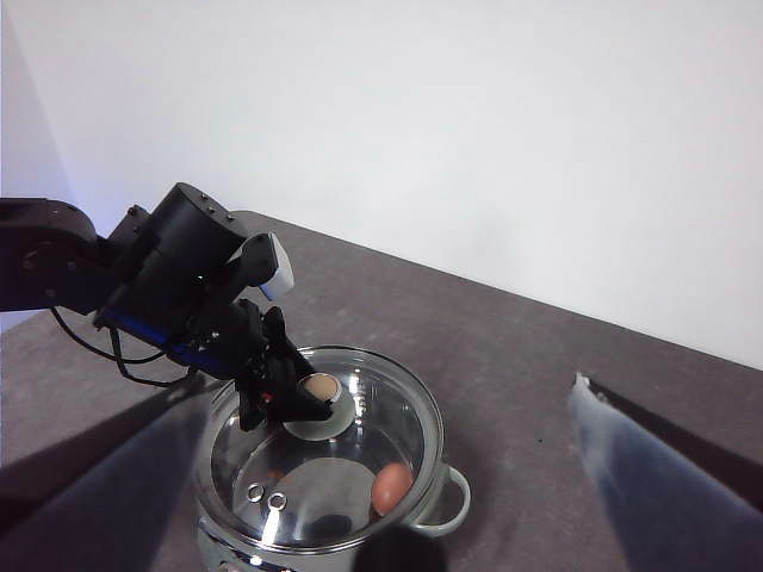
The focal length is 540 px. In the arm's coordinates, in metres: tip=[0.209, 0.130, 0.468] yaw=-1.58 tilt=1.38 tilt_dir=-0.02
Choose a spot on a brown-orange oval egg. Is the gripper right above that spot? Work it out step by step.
Brown-orange oval egg: pixel (392, 486)
Going straight down, the gripper lands: below the image
Offset right in the image ~ 0.024 m
Offset up in the image ~ 0.242 m
Image right, in the arm's axes = (cos(yaw), sin(yaw)) = (cos(-1.58), sin(-1.58)) = (-0.009, -1.000)
Image up, in the arm's axes = (-sin(yaw), cos(yaw)) = (1.000, -0.009)
Move = offset right * image right + offset up * image up = 0.024 * (-0.009, -1.000) + 0.242 * (1.000, -0.009) = (0.242, -0.026) m
Target = tip + move = (0.209, 0.130) + (0.242, -0.026) = (0.451, 0.104) m
Distance to move = sqrt(0.242**2 + (-0.026)**2) = 0.243 m
Lined up (within 0.02 m)? 0.243 >= 0.02, so no
